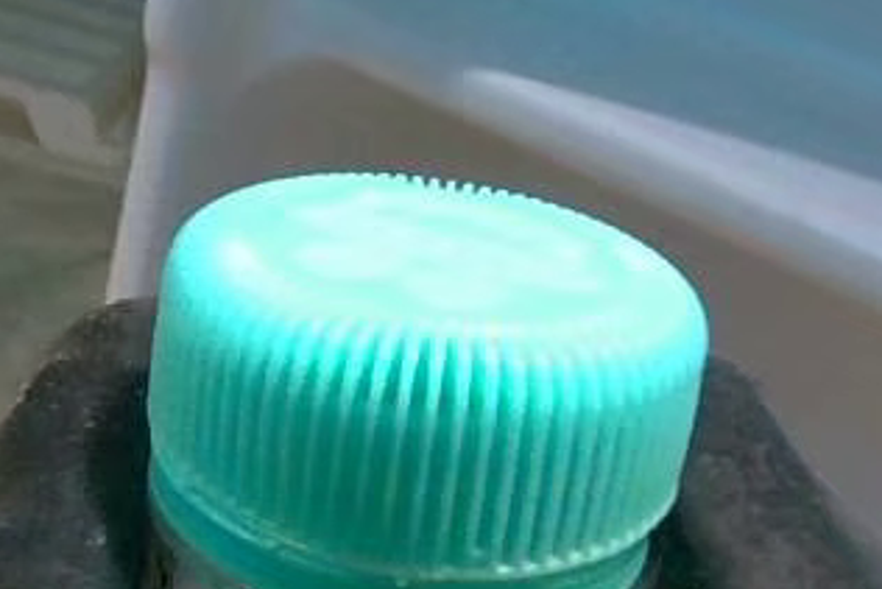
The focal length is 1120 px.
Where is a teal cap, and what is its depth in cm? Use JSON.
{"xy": [425, 389], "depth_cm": 5.8}
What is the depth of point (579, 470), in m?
0.060
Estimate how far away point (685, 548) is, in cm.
6.4
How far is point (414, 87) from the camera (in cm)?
19.1
